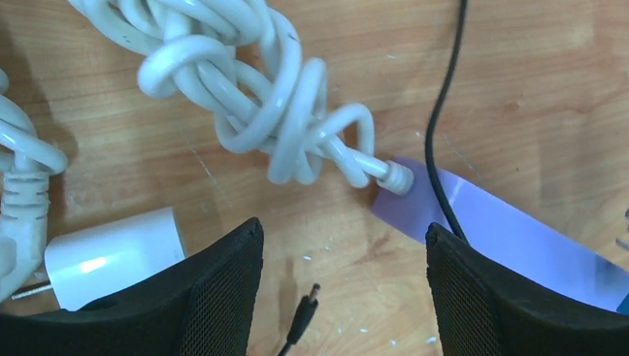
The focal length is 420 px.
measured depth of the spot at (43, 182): 5.8 in
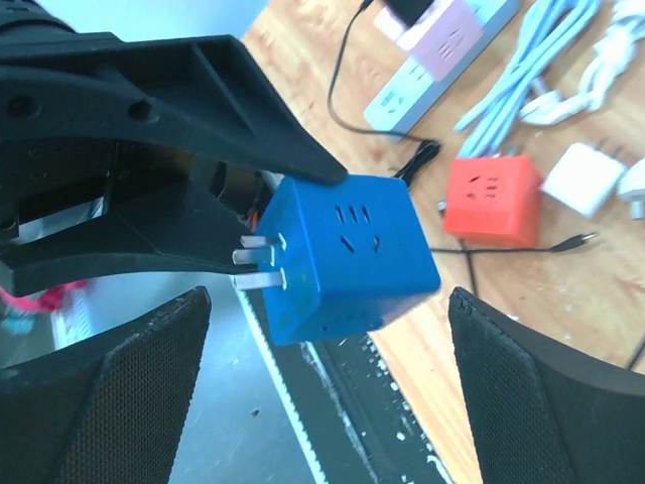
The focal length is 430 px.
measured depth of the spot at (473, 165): 13.0 in
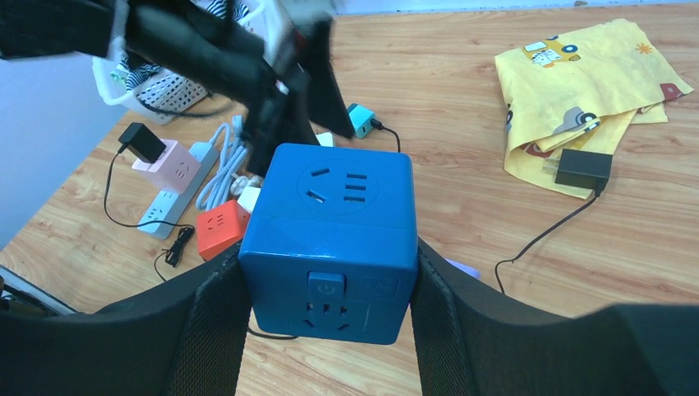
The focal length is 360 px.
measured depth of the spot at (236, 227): 17.2 in
